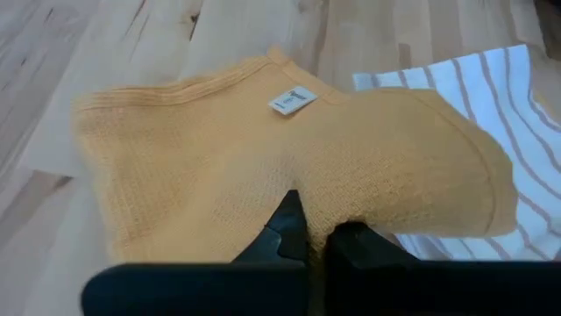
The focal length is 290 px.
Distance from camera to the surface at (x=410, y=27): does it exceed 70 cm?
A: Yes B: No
B
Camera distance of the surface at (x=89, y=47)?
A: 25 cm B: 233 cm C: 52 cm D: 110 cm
A
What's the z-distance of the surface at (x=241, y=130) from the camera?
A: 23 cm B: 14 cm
A
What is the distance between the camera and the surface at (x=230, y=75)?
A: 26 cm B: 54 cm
A
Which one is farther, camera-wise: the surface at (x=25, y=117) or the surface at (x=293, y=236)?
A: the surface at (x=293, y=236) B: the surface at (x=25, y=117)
B
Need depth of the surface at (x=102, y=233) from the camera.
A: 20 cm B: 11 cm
A
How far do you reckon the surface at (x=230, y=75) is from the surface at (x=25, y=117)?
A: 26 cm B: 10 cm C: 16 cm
C
